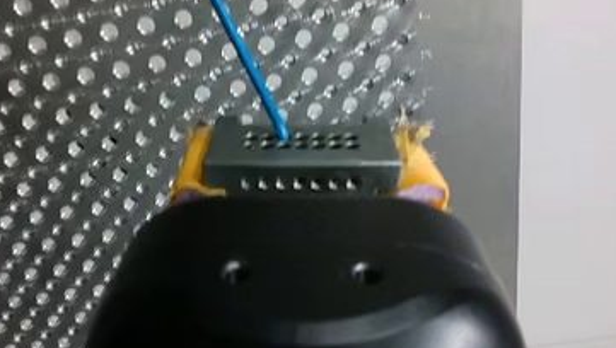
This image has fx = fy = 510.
Measured point to point, the connector located at x=301, y=154 and the spot at x=108, y=133 are 8.1 inches apart.
The connector located at x=301, y=154 appears at a camera distance of 4.7 inches.
From where the picture was taken, the spot at x=451, y=181 is about 12.2 inches away.
The spot at x=500, y=75 is at a depth of 11.1 inches.
